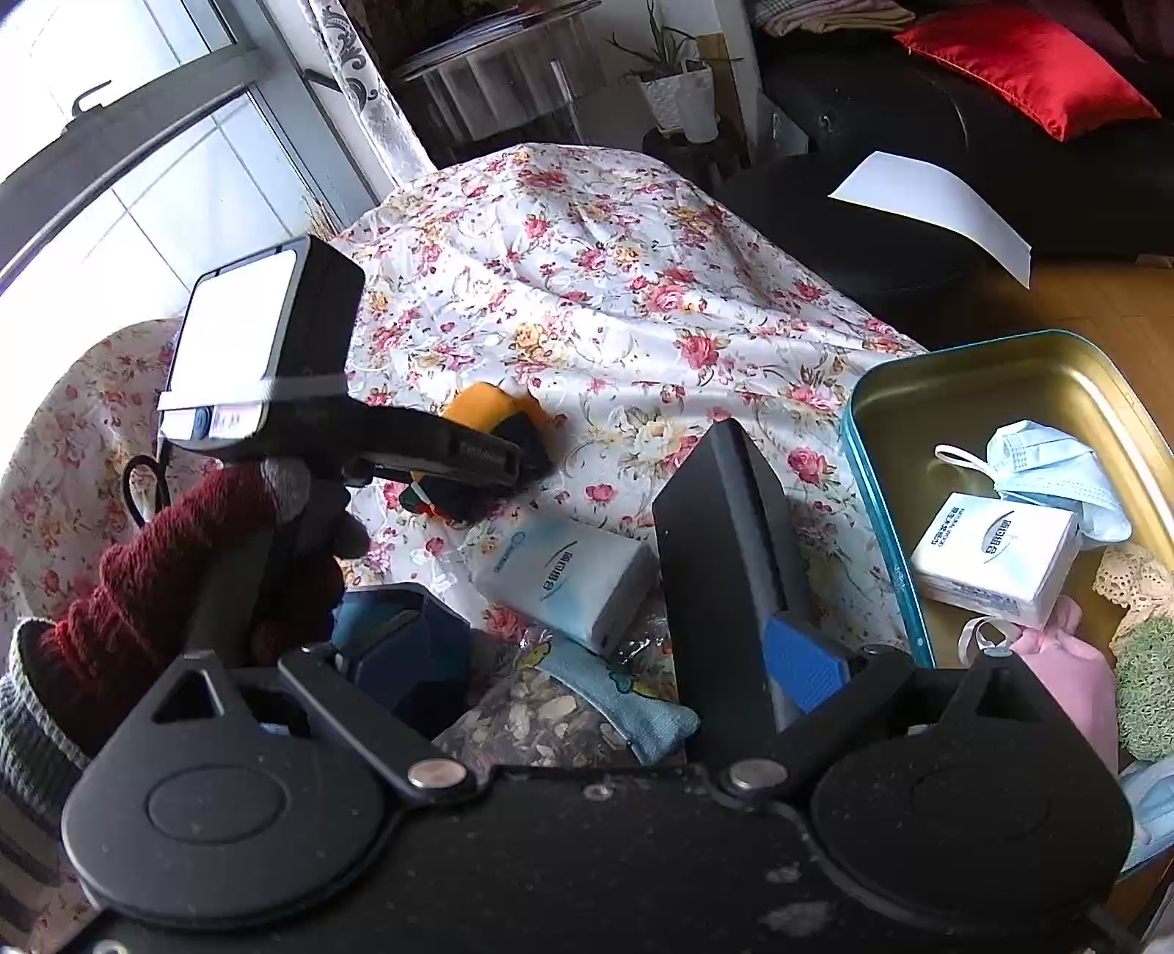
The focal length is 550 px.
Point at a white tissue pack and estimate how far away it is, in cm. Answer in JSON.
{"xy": [565, 573], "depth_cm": 22.7}
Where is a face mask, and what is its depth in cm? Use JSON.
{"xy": [1057, 470], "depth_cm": 18.6}
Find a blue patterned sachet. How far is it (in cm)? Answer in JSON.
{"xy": [624, 696], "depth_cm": 18.4}
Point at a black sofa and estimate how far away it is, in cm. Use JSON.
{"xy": [916, 110], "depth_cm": 56.0}
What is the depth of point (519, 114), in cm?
63.7
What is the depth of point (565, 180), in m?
0.48
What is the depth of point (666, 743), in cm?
17.7
